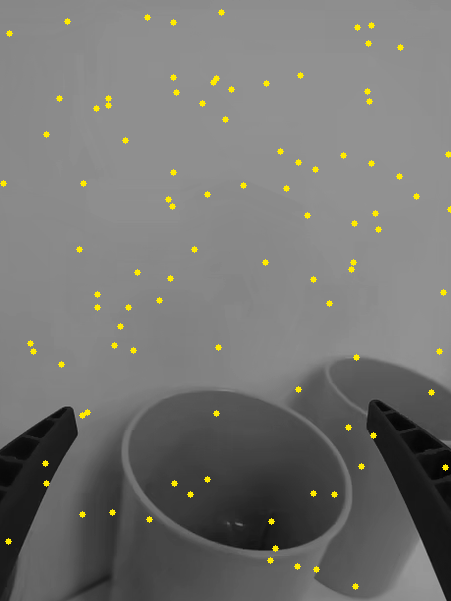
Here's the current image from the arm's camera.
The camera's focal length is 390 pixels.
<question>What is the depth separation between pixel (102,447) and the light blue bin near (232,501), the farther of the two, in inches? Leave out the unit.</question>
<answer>2.2</answer>
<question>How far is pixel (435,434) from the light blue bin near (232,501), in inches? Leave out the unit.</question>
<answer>10.1</answer>
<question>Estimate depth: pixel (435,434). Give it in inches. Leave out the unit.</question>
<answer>17.8</answer>
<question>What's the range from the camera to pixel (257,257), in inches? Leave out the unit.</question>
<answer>13.6</answer>
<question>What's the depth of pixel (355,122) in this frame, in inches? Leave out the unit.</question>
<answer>13.8</answer>
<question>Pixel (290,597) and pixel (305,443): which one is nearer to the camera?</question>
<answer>pixel (290,597)</answer>
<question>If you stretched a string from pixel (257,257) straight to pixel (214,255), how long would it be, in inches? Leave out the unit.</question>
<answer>1.9</answer>
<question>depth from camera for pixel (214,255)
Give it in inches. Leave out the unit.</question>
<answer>12.4</answer>
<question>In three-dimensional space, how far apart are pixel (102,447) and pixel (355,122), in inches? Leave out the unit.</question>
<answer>14.3</answer>
